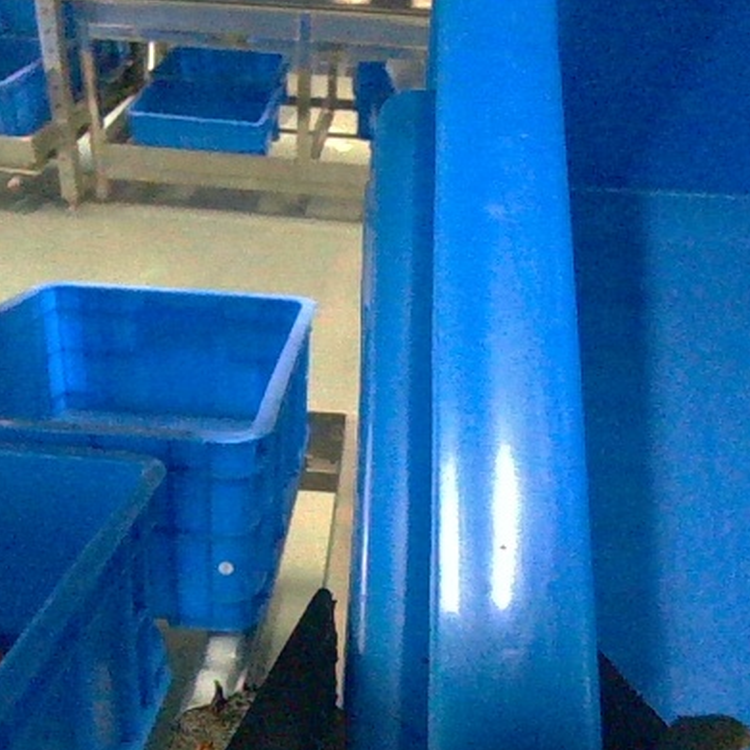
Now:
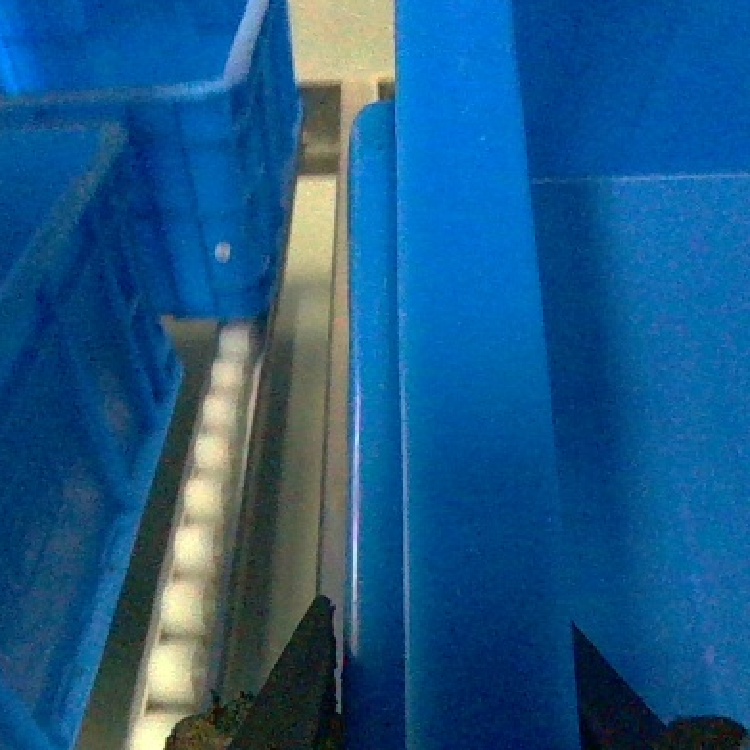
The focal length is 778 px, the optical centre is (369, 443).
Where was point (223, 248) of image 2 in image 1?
[227, 566]
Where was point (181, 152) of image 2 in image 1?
[205, 483]
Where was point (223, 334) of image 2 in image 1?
[212, 642]
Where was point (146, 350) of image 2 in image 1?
[142, 657]
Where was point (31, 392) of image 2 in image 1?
[40, 706]
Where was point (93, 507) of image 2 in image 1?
out of view
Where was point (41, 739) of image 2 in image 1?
out of view
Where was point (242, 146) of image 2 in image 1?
[259, 482]
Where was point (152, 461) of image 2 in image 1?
out of view
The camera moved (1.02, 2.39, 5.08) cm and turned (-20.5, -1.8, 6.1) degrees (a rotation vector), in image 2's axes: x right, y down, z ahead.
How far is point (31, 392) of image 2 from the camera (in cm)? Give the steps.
Match in image 1: (40, 706)
Lens distortion: small
Without the rotation = (40, 706) rotated by (20.5, 1.8, -6.1) degrees = (100, 447)
Parallax in x = 100 - 31 = 69 px
Pixels from centre = 100 - 369 = -269 px
Depth = (focal length * move right - pixels from centre * move ahead) / parallax = (778 * 1.02 - (-269) * 5.08) / 69 = (793.56 - (-1366.52)) / 69 = 2160.08 / 69 = 31.3 cm
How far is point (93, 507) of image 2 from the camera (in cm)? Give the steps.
Match in image 1: out of view, so can't triangulate
Estimated depth: about 38.0 cm
